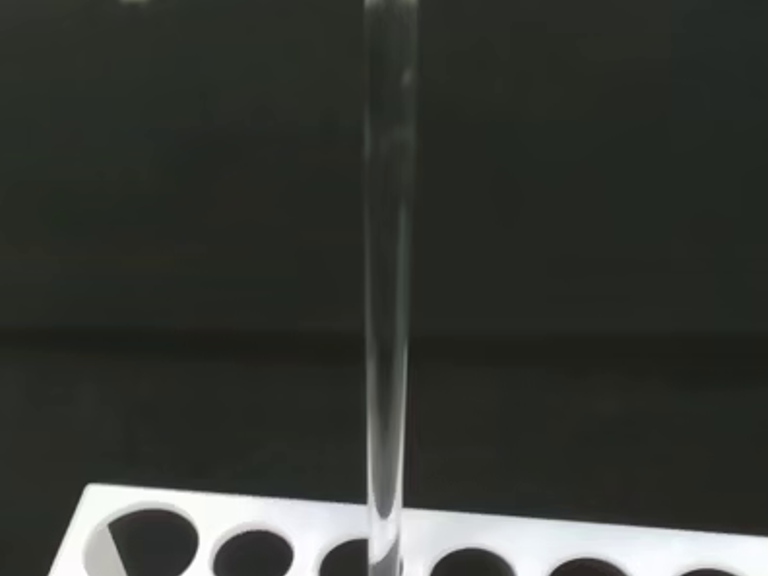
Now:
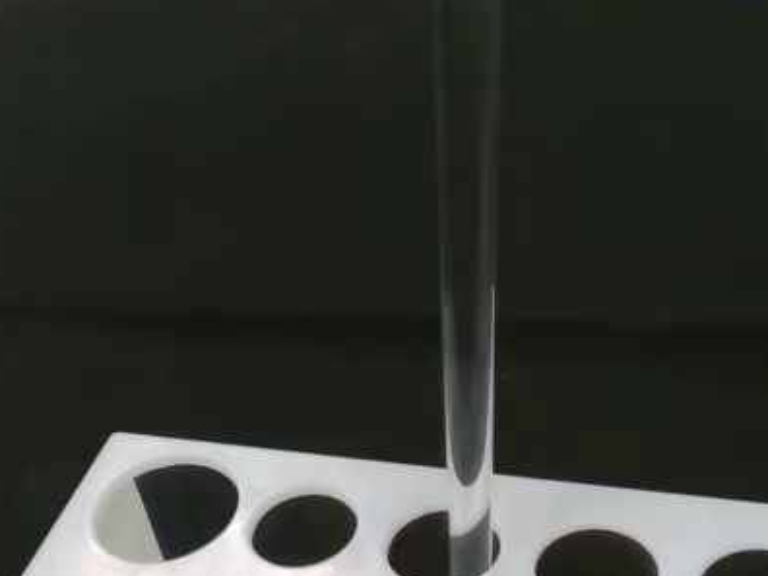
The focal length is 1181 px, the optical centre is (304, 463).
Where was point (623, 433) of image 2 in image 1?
[482, 432]
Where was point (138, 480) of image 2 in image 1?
[112, 523]
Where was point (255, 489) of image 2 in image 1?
[210, 528]
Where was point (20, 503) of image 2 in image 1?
out of view
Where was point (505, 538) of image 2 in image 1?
[407, 558]
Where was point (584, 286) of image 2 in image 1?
[443, 299]
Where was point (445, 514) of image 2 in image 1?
[364, 542]
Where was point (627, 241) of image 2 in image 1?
[476, 256]
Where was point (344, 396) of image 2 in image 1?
[249, 407]
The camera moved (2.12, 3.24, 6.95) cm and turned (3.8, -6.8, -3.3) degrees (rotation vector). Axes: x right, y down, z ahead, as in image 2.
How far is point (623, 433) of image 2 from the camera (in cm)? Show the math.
In image 1: (482, 432)
Lens distortion: small
With the camera's turn undone = (482, 432) rotated by (-3.8, 6.8, 3.3) degrees = (628, 525)
Disparity in y = 525 - 433 = 92 px
Pixels from centre = 525 - 463 = 62 px
Depth = (focal length · move down - pixels from centre · move ahead) / disparity = (1181 · 3.24 - 62 · 6.95) / 92 = (3826.44 - 430.9) / 92 = 3395.54 / 92 = 36.9 cm
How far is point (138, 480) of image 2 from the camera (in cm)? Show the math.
In image 1: (112, 523)
Lens distortion: small
With the camera's turn undone = (112, 523) rotated by (-3.8, 6.8, 3.3) degrees = (248, 594)
Disparity in y = 594 - 480 = 114 px
Pixels from centre = 594 - 463 = 131 px
Depth = (focal length · move down - pixels from centre · move ahead) / disparity = (1181 · 3.24 - 131 · 6.95) / 114 = (3826.44 - 910.45) / 114 = 2915.99 / 114 = 25.6 cm
